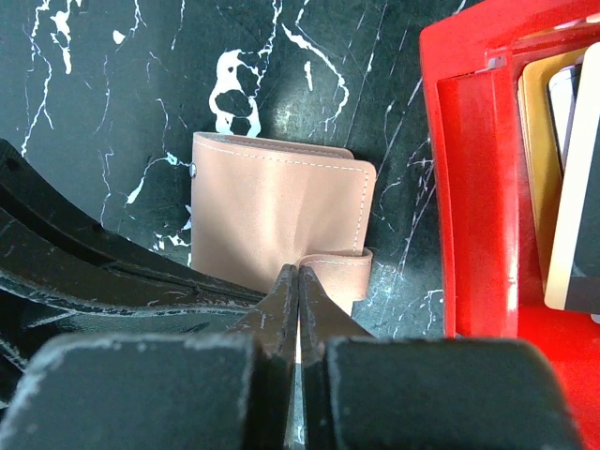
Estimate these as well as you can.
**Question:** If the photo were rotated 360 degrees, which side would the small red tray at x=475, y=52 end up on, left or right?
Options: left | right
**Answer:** right

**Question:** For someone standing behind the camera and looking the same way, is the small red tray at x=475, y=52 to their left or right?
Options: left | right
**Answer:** right

